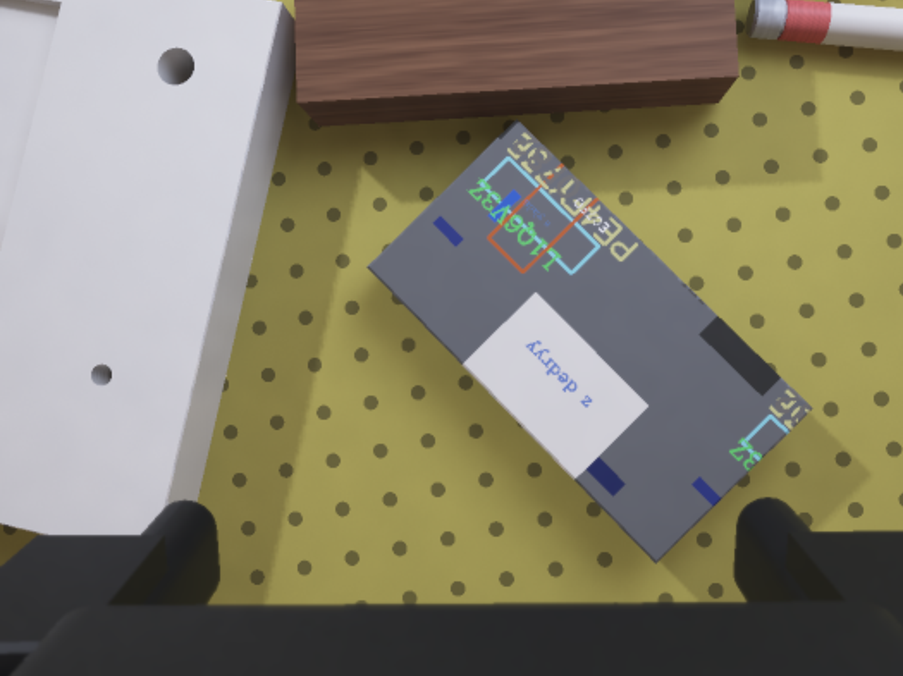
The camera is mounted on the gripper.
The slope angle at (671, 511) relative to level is 0 degrees.
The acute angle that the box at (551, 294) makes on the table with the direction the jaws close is 46 degrees.
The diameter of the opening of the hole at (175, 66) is 1.2 centimeters.
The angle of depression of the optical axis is 84 degrees.
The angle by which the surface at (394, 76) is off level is 0 degrees.
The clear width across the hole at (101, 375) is 0.7 centimeters.
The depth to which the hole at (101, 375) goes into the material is 1.0 centimeters.
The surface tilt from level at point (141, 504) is 0 degrees.
